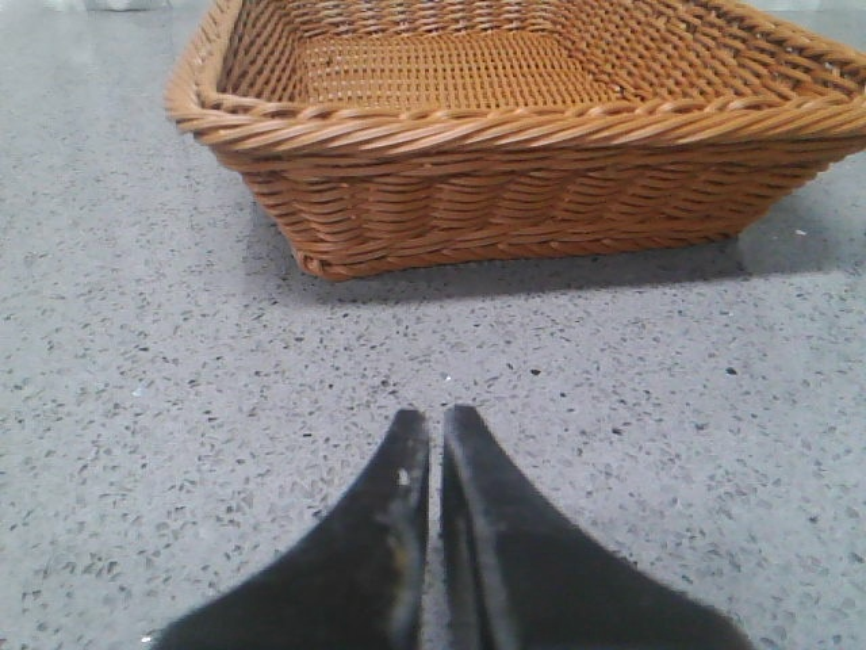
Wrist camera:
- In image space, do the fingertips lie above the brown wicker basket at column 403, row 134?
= no
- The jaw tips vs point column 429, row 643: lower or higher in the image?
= higher
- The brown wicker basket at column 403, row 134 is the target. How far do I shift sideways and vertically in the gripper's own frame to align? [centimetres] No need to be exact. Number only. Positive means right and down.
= [-1, -5]
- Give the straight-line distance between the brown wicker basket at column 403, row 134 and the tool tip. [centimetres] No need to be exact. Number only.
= 10
